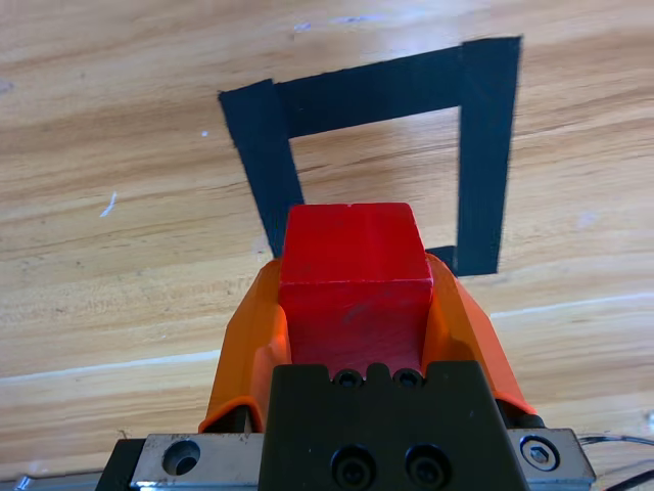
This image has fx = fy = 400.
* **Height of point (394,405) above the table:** 104mm
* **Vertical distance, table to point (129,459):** 108mm
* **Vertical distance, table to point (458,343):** 82mm
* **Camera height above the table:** 144mm
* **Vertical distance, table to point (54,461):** 0mm
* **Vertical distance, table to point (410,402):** 104mm
